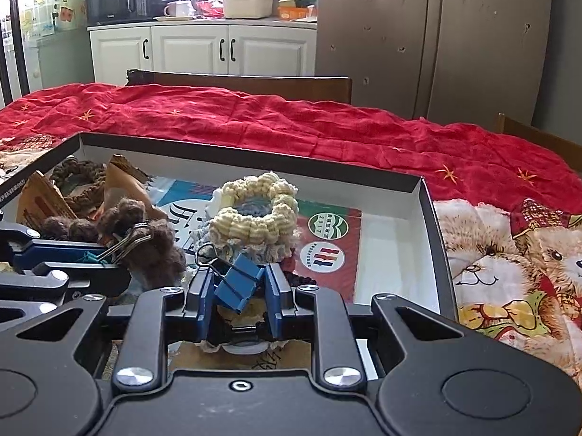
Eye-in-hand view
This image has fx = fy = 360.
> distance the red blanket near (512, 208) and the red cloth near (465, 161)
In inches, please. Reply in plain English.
approx 3.8 inches
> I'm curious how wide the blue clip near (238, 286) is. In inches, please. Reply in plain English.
About 0.5 inches, judging by the image.
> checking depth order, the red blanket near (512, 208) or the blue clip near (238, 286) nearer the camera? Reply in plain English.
It's the blue clip.
